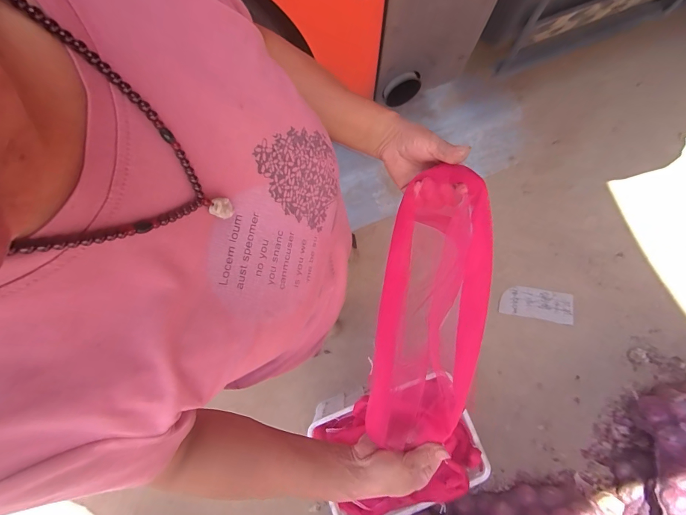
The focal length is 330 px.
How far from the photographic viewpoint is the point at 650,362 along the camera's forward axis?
1.311m

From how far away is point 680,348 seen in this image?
1296 mm

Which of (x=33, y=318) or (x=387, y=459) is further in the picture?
(x=387, y=459)

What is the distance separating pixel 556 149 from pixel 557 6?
603 mm

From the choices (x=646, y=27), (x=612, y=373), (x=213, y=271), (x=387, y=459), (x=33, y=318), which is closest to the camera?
(x=33, y=318)

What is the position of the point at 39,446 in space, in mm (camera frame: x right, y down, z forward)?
(-167, 104, 179)

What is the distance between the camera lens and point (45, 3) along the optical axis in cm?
14.0

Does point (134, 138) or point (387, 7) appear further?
point (387, 7)

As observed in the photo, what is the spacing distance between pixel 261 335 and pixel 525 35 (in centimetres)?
136.7

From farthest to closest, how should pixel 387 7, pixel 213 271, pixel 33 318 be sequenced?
pixel 387 7, pixel 213 271, pixel 33 318

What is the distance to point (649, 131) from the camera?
1470 mm

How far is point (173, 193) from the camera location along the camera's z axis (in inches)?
7.66

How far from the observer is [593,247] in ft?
4.650

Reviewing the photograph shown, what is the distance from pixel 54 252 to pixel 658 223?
75.37 inches

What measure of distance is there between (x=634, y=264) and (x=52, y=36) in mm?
1833

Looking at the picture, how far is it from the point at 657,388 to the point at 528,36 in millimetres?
1377

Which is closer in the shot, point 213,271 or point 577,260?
point 213,271

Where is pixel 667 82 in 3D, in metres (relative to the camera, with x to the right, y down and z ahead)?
(1.497, -0.808, 1.501)

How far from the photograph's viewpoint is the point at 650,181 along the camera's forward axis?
4.642 ft

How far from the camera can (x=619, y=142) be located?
1480mm

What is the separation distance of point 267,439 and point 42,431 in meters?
0.271

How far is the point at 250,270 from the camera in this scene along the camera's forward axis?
25.8 centimetres

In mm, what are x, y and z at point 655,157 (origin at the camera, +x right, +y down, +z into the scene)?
(1389, -445, 1443)
